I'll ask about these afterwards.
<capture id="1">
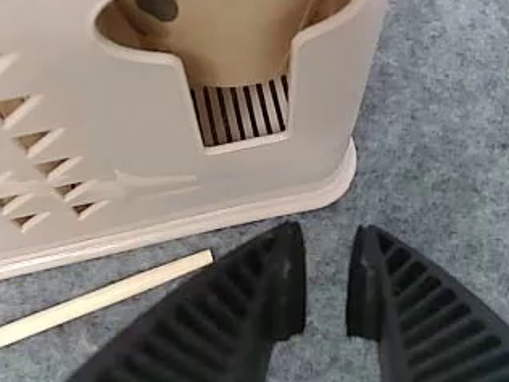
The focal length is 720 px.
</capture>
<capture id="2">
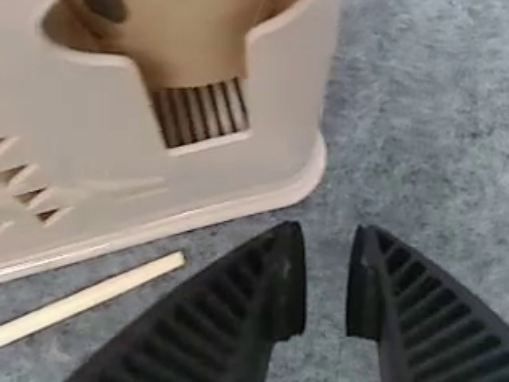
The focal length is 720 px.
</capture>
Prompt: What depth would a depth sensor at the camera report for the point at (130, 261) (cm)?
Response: Close to 24.2 cm.

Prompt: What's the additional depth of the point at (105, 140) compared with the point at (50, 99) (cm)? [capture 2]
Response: Close to 2.4 cm.

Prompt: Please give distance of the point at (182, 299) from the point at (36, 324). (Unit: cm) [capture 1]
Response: Somewhere around 13.3 cm.

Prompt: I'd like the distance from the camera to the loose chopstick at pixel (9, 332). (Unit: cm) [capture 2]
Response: That's 23.6 cm.

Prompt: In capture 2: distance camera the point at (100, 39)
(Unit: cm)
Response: The point at (100, 39) sits about 15.7 cm away.

